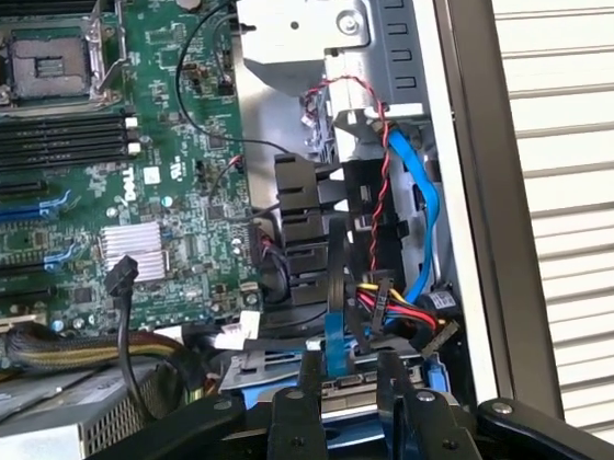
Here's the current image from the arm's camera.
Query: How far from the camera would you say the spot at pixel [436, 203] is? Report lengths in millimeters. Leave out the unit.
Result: 220
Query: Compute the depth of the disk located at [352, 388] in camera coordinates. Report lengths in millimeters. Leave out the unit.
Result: 216
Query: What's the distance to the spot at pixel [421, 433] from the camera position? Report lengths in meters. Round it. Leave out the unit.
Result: 0.09
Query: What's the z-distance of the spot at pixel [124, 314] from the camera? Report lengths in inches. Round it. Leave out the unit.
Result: 10
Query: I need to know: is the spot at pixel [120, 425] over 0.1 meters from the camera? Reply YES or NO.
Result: YES.
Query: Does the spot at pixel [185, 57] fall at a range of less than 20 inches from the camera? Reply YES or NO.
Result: YES.
